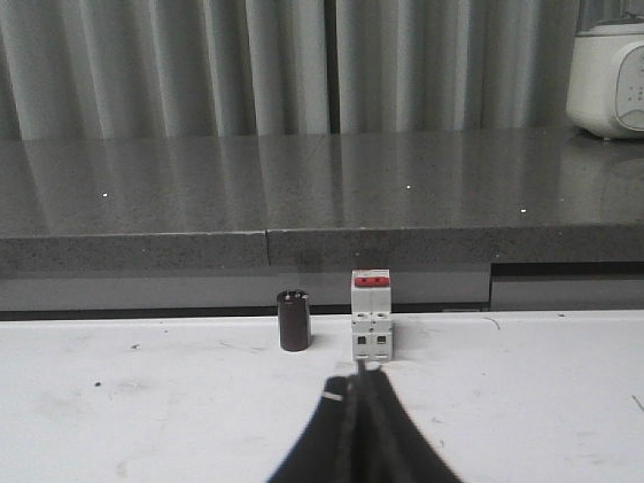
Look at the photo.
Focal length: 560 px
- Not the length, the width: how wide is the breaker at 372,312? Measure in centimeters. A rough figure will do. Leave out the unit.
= 3
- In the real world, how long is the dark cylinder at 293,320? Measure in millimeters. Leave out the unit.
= 58
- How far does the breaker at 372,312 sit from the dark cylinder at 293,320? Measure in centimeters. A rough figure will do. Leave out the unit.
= 7
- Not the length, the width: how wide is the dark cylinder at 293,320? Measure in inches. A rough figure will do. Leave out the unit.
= 1
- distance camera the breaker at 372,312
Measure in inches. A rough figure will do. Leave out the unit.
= 20
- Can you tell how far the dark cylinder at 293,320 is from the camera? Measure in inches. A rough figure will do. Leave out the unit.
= 21
